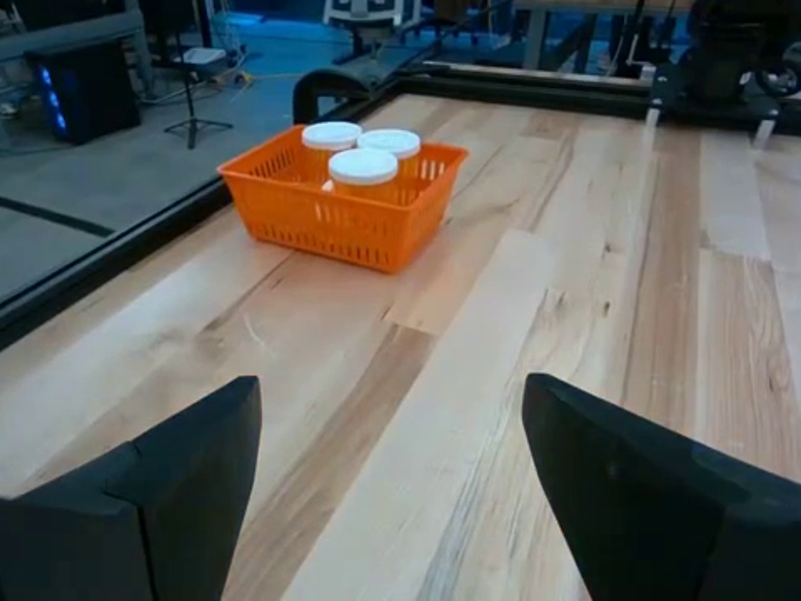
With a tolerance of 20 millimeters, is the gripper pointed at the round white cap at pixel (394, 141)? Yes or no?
No.
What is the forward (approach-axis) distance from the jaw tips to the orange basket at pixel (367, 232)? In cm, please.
24.7 centimeters.
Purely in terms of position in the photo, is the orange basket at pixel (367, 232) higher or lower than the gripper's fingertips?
Higher.
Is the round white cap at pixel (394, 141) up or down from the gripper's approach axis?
Up.
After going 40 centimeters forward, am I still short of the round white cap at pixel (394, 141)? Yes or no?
No.
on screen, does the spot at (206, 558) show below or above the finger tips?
Below.
